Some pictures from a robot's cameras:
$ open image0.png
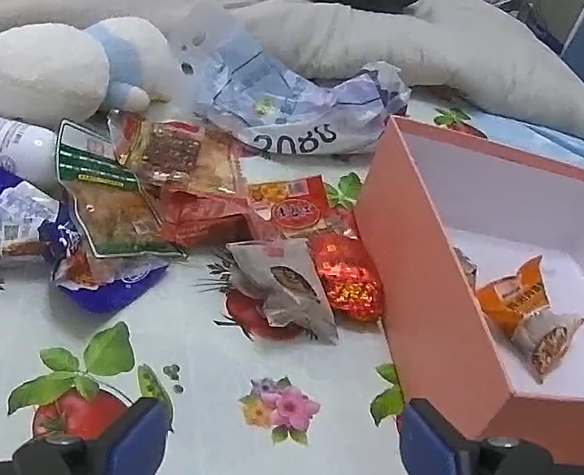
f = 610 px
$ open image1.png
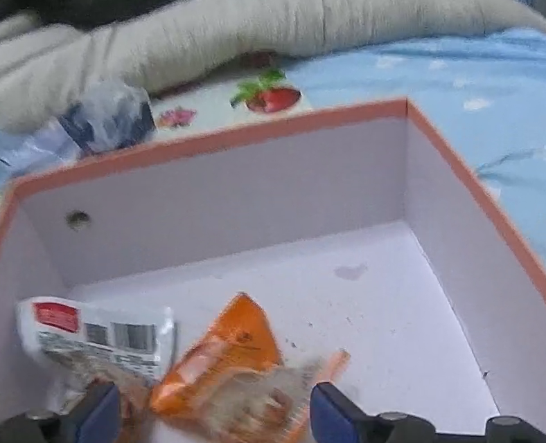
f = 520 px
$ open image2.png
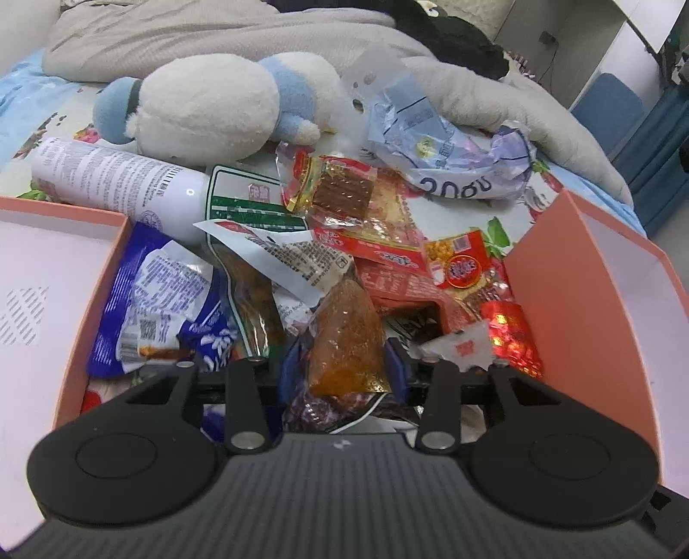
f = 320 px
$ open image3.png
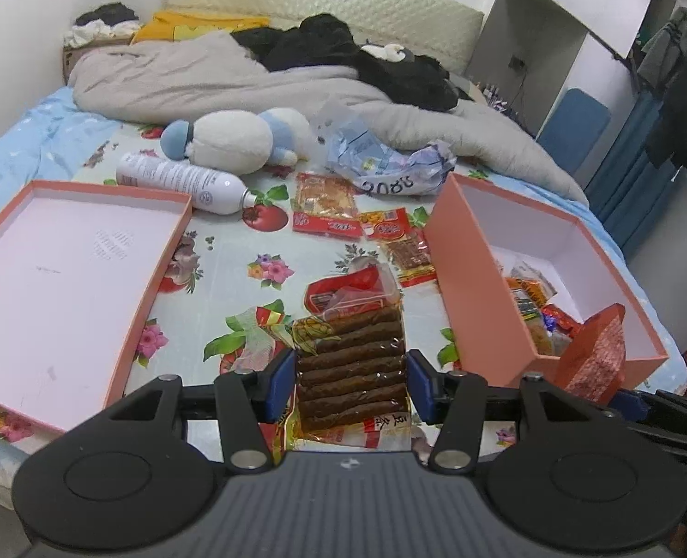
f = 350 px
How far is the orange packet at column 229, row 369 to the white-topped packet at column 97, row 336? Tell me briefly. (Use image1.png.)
About 10.4 centimetres apart.
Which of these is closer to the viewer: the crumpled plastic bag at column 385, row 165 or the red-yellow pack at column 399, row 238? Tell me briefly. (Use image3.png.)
That's the red-yellow pack.
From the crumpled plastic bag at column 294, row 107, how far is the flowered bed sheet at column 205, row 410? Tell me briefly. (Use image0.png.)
It's about 42.3 centimetres.
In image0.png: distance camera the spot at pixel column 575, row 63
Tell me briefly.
Depth: 194.3 centimetres.
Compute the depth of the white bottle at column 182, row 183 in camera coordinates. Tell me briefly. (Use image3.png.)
It's roughly 43.7 centimetres from the lens.
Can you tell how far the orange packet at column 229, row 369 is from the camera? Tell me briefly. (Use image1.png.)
Approximately 29.6 centimetres.
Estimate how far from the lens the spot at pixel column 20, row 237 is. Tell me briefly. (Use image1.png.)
About 34.9 centimetres.
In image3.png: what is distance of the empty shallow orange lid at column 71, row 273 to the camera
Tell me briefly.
I'd say 33.0 centimetres.
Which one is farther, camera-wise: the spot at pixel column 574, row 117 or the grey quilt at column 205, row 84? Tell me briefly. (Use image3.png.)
I'd go with the spot at pixel column 574, row 117.
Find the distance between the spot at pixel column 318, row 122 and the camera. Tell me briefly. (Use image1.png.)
Depth: 37.4 centimetres.
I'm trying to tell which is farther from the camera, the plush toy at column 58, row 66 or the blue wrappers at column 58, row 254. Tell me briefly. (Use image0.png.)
The plush toy, I'd say.
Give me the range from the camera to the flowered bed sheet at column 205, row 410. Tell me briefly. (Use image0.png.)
40.9 centimetres.
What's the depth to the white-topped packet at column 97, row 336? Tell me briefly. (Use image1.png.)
About 33.6 centimetres.
